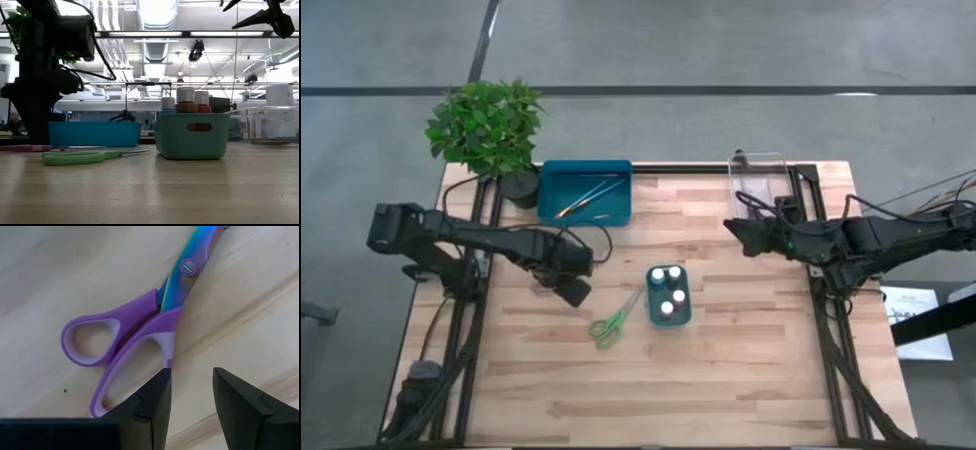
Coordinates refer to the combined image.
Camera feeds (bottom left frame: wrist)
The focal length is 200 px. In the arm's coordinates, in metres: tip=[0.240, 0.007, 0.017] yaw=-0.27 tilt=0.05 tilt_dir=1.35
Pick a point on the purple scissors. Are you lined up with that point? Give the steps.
Purple scissors: at (137, 329)
Where the gripper would land: (189, 354)
Error right in the picture ≈ -0.033 m
Error up in the picture ≈ 0.020 m
Picture right, in the arm's axes = (cos(yaw), sin(yaw)) = (cos(-0.27), sin(-0.27)) = (0.964, -0.267)
Picture up, in the arm's axes = (-sin(yaw), cos(yaw)) = (0.267, 0.964)
Move = error right * picture right + error up * picture up = -0.033 * (0.964, -0.267) + 0.020 * (0.267, 0.964) = (-0.026, 0.028) m
New position = tip + move = (0.240, 0.007) + (-0.026, 0.028) = (0.214, 0.035) m
Distance to move = sqrt((-0.026)^2 + 0.028^2) = 0.038 m
Lined up (within 0.02 m)? 0.038 >= 0.02, so no
